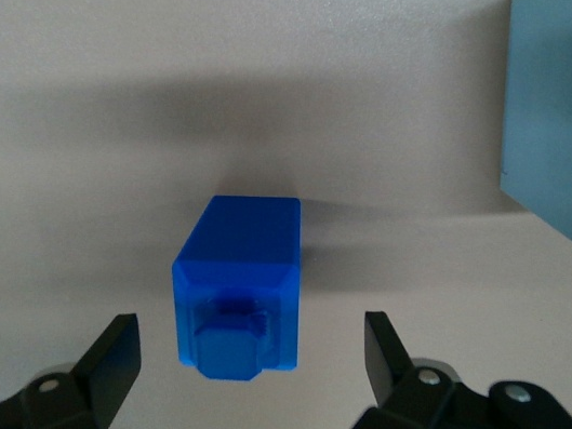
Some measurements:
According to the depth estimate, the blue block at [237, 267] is 14.9 centimetres from the camera.
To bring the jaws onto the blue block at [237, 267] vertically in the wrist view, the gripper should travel 1.9 centimetres up.
